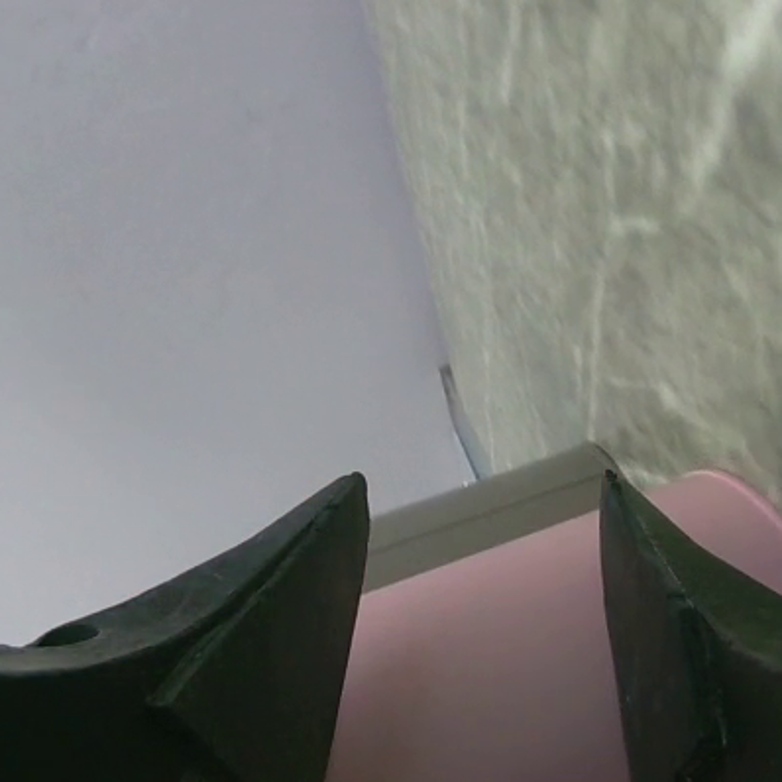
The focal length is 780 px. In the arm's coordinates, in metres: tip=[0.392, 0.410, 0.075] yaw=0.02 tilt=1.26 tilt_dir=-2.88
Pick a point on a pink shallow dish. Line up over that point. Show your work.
Pink shallow dish: pixel (478, 753)
Going straight down, the gripper lands at: (743, 411)
Gap right in the image ≈ 0.044 m (measured parallel to the ground, though from here the point appears left of the landing spot)
Gap up in the image ≈ 0.003 m
Image right, in the arm's axes = (cos(yaw), sin(yaw)) = (cos(0.02), sin(0.02)) = (1.000, 0.020)
Image up, in the arm's axes = (-sin(yaw), cos(yaw)) = (-0.020, 1.000)
Move = gap right × image right + gap up × image up = 0.044 × (1.000, 0.020) + 0.003 × (-0.020, 1.000) = (0.044, 0.004) m
Goal = tip + move = (0.392, 0.410) + (0.044, 0.004) = (0.436, 0.414) m
Distance to move = √(0.044² + 0.004²) = 0.044 m
Lined up already (within 0.02 m)? 0.044 ≥ 0.02, so no
